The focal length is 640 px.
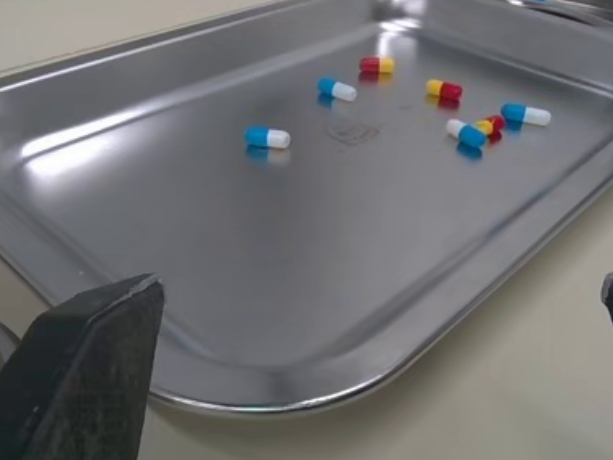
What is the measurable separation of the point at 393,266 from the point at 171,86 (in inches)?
6.34

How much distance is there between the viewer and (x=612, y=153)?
0.732 ft

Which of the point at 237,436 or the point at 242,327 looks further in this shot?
the point at 242,327

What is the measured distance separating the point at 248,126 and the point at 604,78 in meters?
0.184

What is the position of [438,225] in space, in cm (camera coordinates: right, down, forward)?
(4.6, -0.1, 22.1)

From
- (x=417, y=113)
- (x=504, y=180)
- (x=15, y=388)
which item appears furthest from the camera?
(x=417, y=113)

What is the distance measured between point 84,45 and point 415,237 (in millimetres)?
244

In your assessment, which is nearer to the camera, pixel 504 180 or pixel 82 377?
pixel 82 377

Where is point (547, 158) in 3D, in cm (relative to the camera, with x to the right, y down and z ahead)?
(10.1, -3.0, 26.1)

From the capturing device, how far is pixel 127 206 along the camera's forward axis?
9.04 inches

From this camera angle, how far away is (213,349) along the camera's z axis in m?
0.171

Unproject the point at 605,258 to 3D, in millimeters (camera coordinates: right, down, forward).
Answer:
(99, 9, 206)

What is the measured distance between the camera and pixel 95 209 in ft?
0.745

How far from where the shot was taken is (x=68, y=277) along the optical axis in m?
0.165

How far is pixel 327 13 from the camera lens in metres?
0.371

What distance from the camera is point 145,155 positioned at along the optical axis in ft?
0.853

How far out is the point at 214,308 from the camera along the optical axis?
0.609 ft

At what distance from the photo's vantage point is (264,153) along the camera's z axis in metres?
0.263

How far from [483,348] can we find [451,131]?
0.426 feet

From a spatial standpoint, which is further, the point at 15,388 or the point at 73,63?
the point at 73,63

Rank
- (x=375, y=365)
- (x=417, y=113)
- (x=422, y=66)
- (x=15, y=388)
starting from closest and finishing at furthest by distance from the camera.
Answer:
(x=15, y=388)
(x=375, y=365)
(x=417, y=113)
(x=422, y=66)

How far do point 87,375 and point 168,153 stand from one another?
0.198 metres

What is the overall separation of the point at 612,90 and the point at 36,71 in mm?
270
